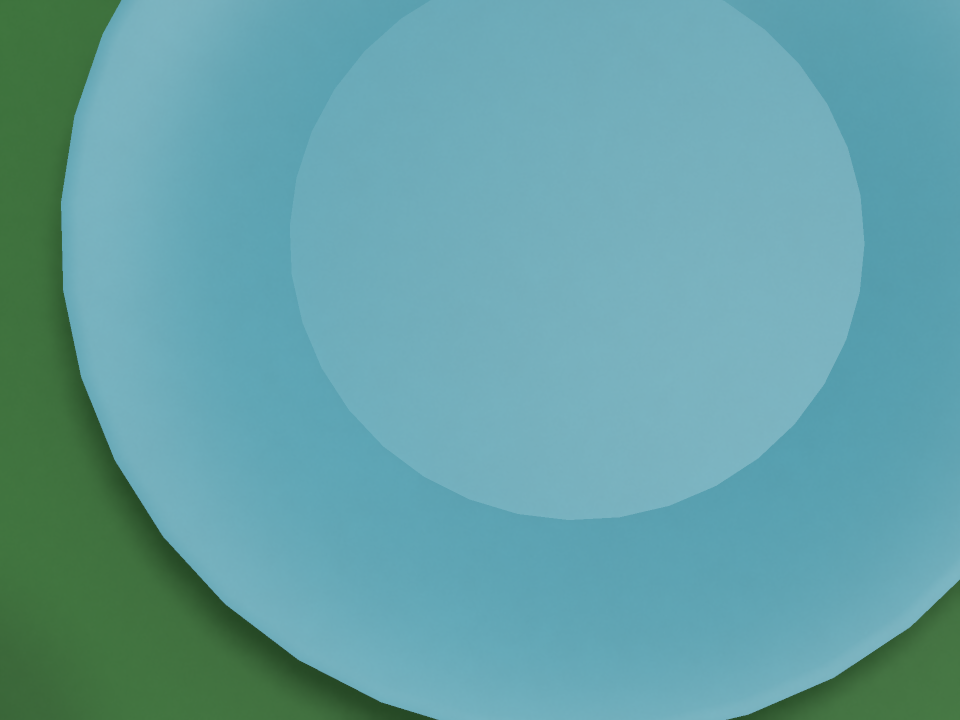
Prompt: how far is point (562, 101) from point (186, 229) in real life
Reply in plain English.
Response: Taking depth into account, point (186, 229) and point (562, 101) are 73 mm apart.

Prompt: how far is point (824, 366) from point (319, 471) in real life
Reply in plain English.
Response: Taking depth into account, point (319, 471) and point (824, 366) are 93 mm apart.

Prompt: how far is point (411, 10) from point (817, 136) in real life
Reply in plain English.
Response: Taking depth into account, point (817, 136) and point (411, 10) are 79 mm apart.

Prompt: Check whether the distance from the camera to point (562, 101) exceeds 1000 mm.
Response: No

Prompt: Under 200 mm from the camera, point (411, 10)?
Response: No

Prompt: What's the distance from my viewpoint to point (608, 138)? Reply in plain English.
Response: Along the camera's viewing axis, point (608, 138) is 512 mm out.

Prompt: the camera and point (319, 471) more than 300 mm apart?
Response: Yes

